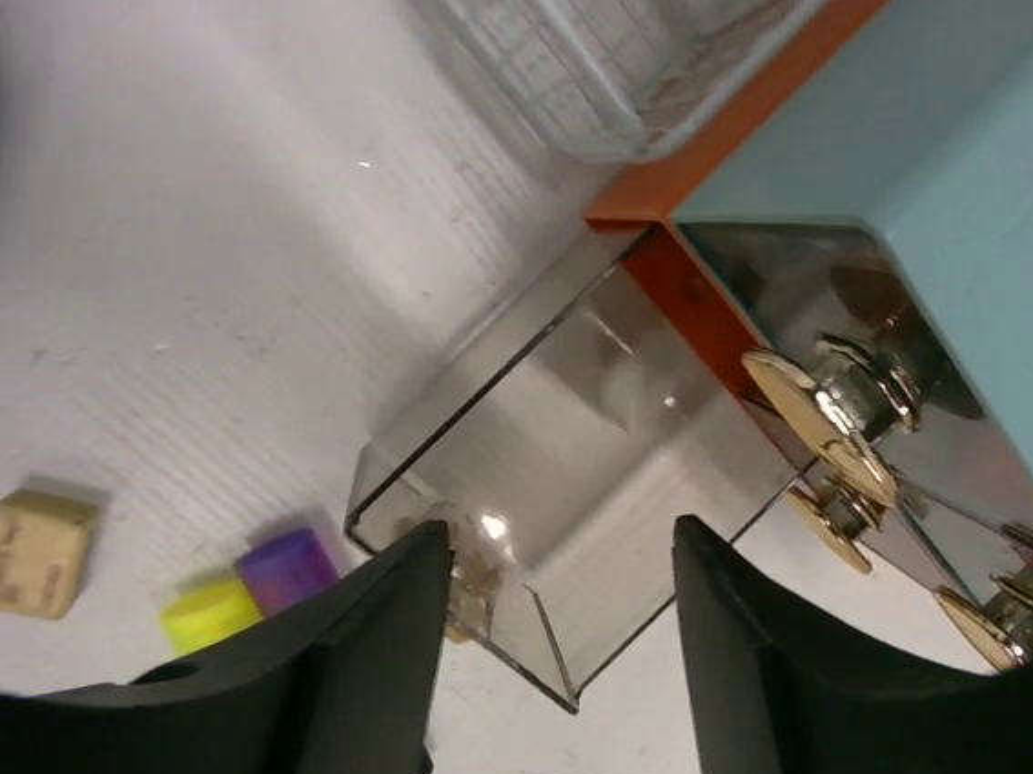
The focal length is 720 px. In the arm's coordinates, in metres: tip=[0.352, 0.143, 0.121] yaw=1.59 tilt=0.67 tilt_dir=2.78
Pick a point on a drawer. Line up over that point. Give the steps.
Drawer: at (529, 490)
Spot straight below the gripper: (491, 430)
Error right in the picture ≈ 0.012 m
Error up in the picture ≈ -0.023 m
Picture right, in the arm's axes = (cos(yaw), sin(yaw)) = (cos(1.59), sin(1.59)) = (-0.019, 1.000)
Picture up, in the arm's axes = (-sin(yaw), cos(yaw)) = (-1.000, -0.019)
Move = error right × picture right + error up × picture up = 0.012 × (-0.019, 1.000) + (-0.023) × (-1.000, -0.019) = (0.023, 0.012) m
New position = tip + move = (0.352, 0.143) + (0.023, 0.012) = (0.375, 0.155) m
Distance to move = √(0.023² + 0.012²) = 0.026 m
Lined up already (within 0.02 m)? 0.026 ≥ 0.02, so no
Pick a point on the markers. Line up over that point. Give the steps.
Markers: at (239, 592)
Spot straight below the gripper: (491, 430)
Error right in the picture ≈ -0.082 m
Error up in the picture ≈ -0.043 m
Picture right, in the arm's axes = (cos(yaw), sin(yaw)) = (cos(1.59), sin(1.59)) = (-0.019, 1.000)
Picture up, in the arm's axes = (-sin(yaw), cos(yaw)) = (-1.000, -0.019)
Move = error right × picture right + error up × picture up = -0.082 × (-0.019, 1.000) + (-0.043) × (-1.000, -0.019) = (0.045, -0.081) m
New position = tip + move = (0.352, 0.143) + (0.045, -0.081) = (0.397, 0.062) m
Distance to move = √(0.045² + (-0.081)²) = 0.093 m
Lined up already (within 0.02 m)? 0.093 ≥ 0.02, so no
